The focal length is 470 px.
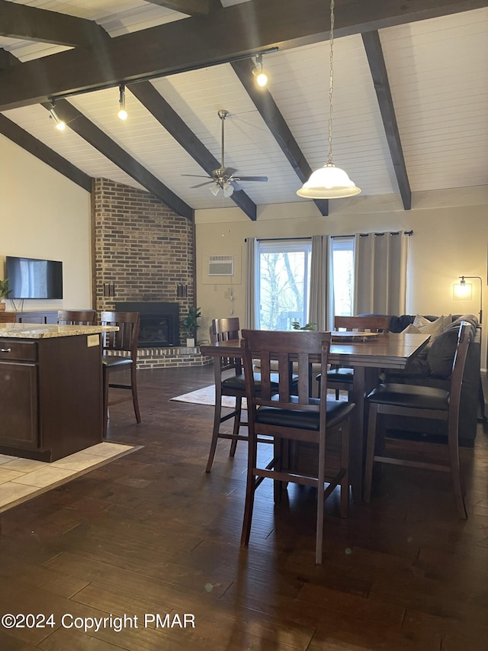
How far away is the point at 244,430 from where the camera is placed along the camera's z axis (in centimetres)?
395

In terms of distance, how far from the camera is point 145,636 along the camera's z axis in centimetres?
158

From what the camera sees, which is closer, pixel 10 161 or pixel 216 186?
pixel 216 186

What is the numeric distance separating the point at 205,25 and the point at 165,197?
4054 millimetres

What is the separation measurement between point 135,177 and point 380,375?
201 inches

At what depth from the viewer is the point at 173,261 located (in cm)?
849

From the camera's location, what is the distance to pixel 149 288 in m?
8.27

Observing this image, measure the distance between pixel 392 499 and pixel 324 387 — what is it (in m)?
1.05

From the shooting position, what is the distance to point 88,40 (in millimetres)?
4668

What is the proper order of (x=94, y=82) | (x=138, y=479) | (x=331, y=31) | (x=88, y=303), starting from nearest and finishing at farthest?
(x=138, y=479) < (x=331, y=31) < (x=94, y=82) < (x=88, y=303)

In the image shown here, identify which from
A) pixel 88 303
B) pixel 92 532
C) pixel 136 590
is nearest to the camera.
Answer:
pixel 136 590

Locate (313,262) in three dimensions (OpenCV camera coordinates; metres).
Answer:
(1.14, -1.02, 7.70)

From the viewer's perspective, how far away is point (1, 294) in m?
6.22

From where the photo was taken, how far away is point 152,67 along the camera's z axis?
447cm

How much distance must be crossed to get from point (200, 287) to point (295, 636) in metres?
7.51

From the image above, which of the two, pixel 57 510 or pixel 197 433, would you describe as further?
pixel 197 433

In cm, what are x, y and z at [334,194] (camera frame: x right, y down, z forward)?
(61, -89, 319)

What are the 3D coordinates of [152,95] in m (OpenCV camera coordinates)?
(-1.09, -2.72, 5.58)

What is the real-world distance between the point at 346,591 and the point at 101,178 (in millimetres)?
7443

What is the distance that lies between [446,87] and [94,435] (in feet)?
16.0

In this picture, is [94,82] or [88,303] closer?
[94,82]

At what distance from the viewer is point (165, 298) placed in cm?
843
